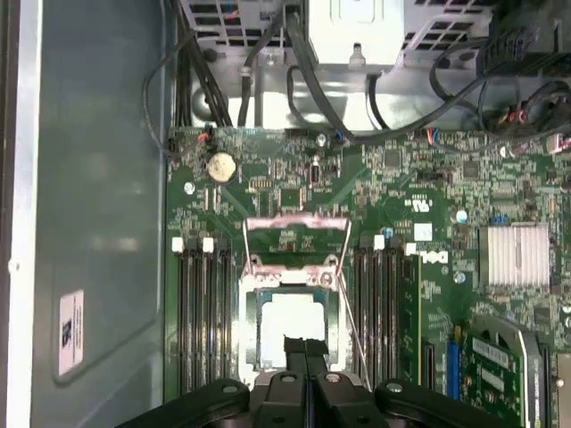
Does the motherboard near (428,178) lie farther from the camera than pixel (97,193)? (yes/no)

Yes

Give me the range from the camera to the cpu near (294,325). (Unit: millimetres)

245mm

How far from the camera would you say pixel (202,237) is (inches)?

10.0in

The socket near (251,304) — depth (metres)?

0.251m

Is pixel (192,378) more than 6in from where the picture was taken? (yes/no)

Yes

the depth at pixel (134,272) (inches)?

8.0in

